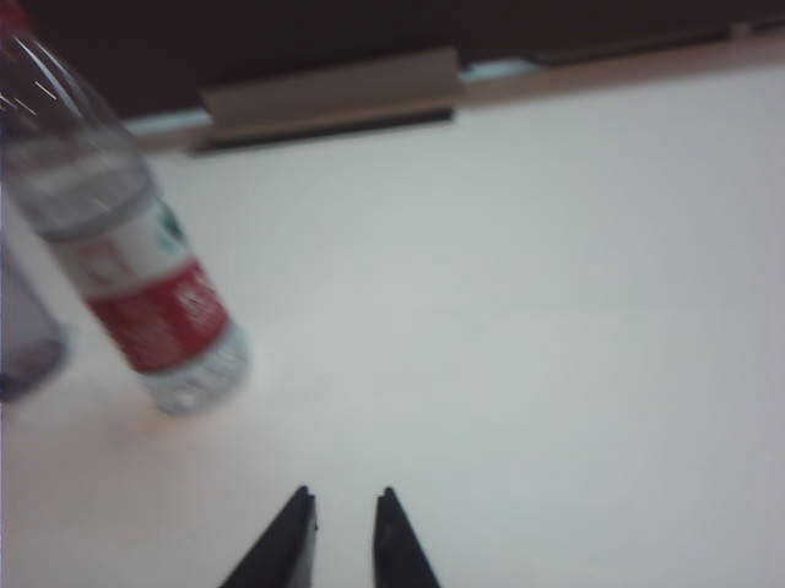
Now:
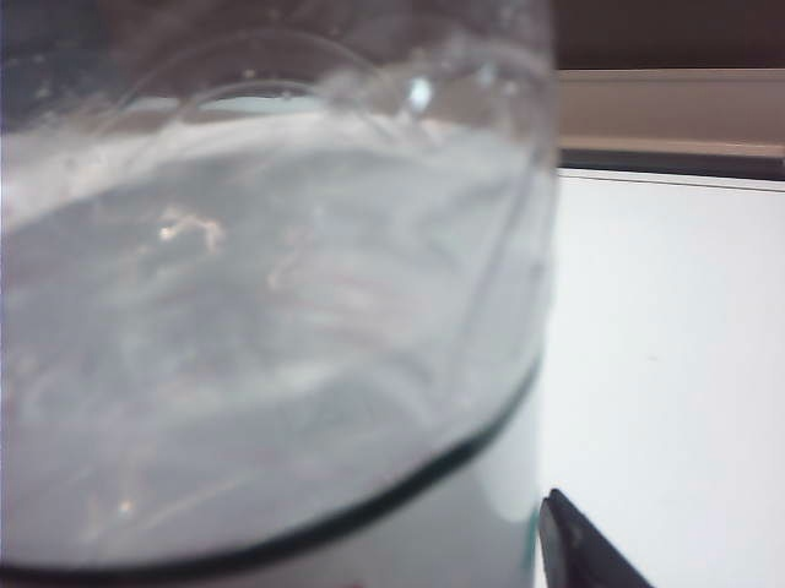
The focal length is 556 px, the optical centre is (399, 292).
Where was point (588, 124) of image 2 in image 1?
[361, 106]
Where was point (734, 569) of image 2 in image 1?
[349, 286]
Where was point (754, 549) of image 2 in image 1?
[359, 279]
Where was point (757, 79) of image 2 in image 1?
[445, 61]
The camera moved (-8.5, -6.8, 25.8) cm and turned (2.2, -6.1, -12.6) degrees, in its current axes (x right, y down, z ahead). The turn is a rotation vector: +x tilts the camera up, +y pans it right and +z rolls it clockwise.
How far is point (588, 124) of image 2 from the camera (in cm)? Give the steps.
In image 1: (361, 106)
Lens distortion: small
Without the rotation = (361, 106) rotated by (-2.2, 6.1, 12.6) degrees = (459, 132)
Parallax in x = 459 − 588 = -129 px
Pixels from centre = 459 − 399 = 60 px
Depth = (focal length × move right − pixels from centre × move ahead) / parallax = (556 × (-8.5) − 60 × 25.8) / (-129) = (-4726 − 1548) / (-129) = -6274 / (-129) = 48.6 cm
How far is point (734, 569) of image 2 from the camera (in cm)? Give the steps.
In image 1: (349, 286)
Lens distortion: small
Without the rotation = (349, 286) rotated by (-2.2, 6.1, 12.6) degrees = (408, 303)
Parallax in x = 408 − 734 = -326 px
Pixels from centre = 408 − 399 = 9 px
Depth = (focal length × move right − pixels from centre × move ahead) / parallax = (556 × (-8.5) − 9 × 25.8) / (-326) = (-4726 − 232.2) / (-326) = -4958.2 / (-326) = 15.2 cm
